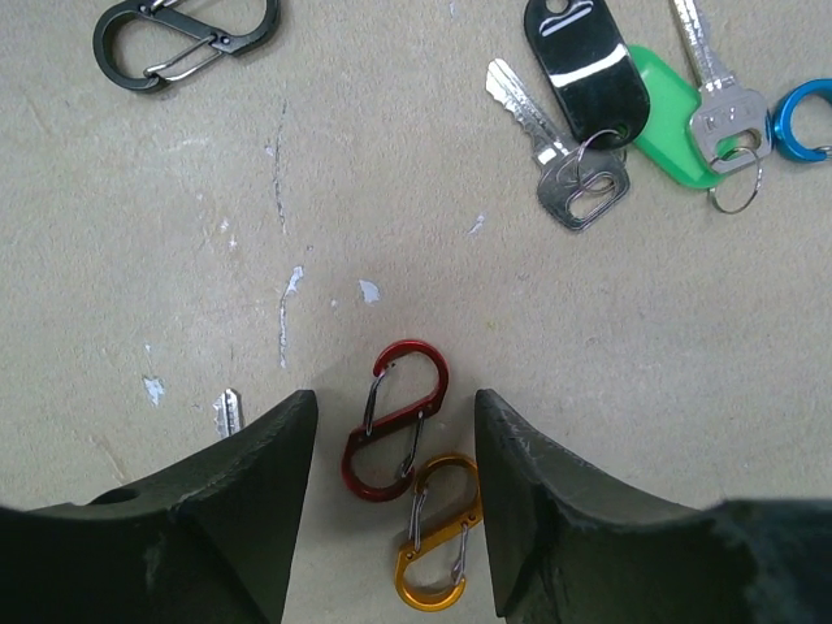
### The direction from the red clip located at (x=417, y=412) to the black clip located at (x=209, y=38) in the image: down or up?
up

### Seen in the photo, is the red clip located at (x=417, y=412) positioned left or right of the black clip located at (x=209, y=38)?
right

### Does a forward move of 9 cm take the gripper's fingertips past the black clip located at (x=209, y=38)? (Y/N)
Y

